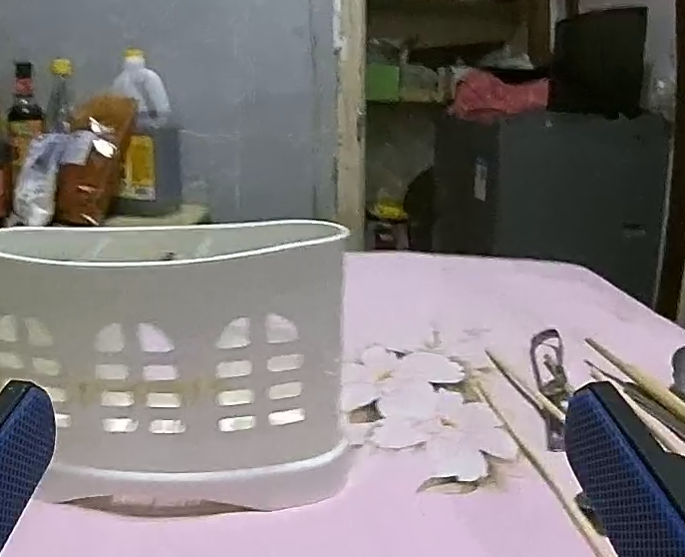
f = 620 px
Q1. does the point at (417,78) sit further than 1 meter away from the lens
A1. Yes.

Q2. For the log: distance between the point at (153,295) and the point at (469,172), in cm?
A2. Approximately 136.5 centimeters.

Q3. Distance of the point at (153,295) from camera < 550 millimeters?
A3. Yes.

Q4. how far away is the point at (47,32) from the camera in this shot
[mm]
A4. About 872 millimeters from the camera.

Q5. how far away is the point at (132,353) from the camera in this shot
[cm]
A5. 24.7 centimeters, roughly.

